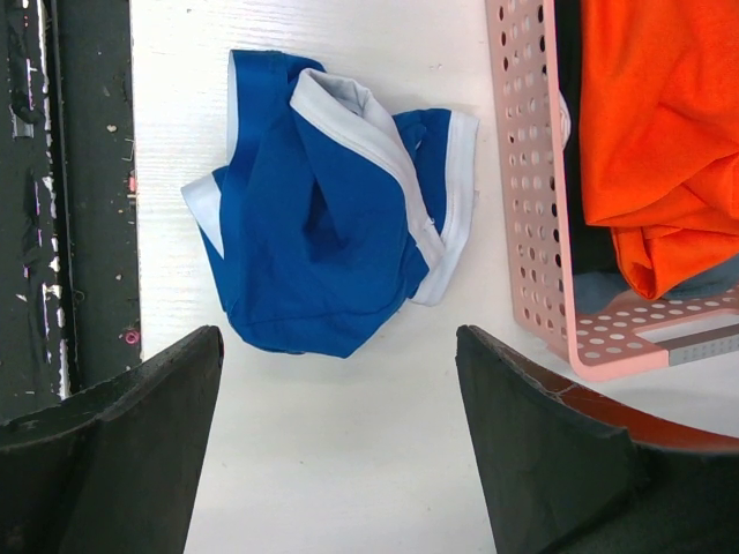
<question>In the photo, does the blue underwear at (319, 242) appear to the left of the hand?
(A) No (B) Yes</question>
<answer>B</answer>
<question>tcp to the blue underwear along the approach axis, how far
(A) 5.0 cm (B) 10.5 cm</question>
<answer>B</answer>
